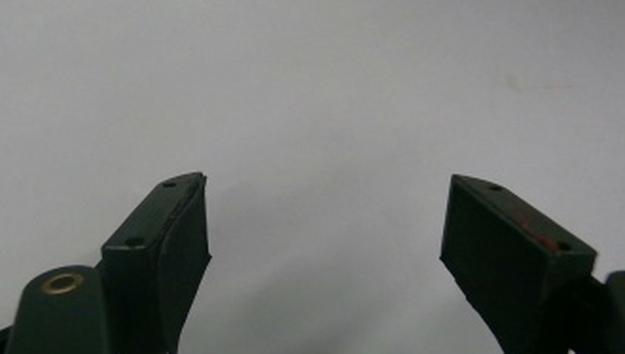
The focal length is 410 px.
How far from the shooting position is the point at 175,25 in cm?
18.0

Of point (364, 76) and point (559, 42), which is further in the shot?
point (559, 42)

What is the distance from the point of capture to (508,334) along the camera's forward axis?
0.081 meters

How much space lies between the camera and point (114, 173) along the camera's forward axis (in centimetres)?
14.2

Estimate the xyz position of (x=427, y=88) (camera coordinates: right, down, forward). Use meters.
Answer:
(0.048, -0.038, 0.179)

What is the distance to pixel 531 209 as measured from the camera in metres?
0.085

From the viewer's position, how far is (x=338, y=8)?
197 millimetres

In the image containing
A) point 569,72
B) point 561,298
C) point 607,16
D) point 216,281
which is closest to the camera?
point 561,298

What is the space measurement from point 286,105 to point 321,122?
16 mm

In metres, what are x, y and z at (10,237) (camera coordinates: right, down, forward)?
(-0.098, 0.020, 0.126)

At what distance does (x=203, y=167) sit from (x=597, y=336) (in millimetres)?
120

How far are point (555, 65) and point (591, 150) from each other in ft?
0.152

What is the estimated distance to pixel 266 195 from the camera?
14.5 centimetres

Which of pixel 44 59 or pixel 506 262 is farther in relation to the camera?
pixel 44 59

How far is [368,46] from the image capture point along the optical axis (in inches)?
7.36

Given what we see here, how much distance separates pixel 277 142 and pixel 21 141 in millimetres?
94

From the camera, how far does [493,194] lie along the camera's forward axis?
0.091 metres

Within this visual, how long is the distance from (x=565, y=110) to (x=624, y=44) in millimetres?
60

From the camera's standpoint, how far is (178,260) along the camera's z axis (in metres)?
0.078

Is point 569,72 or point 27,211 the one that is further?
point 569,72

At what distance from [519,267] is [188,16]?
16.8 centimetres

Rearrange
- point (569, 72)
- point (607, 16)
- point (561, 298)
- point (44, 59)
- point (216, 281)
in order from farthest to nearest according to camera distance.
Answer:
point (607, 16) > point (569, 72) > point (44, 59) > point (216, 281) > point (561, 298)

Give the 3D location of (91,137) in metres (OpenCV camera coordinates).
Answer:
(-0.082, -0.015, 0.147)
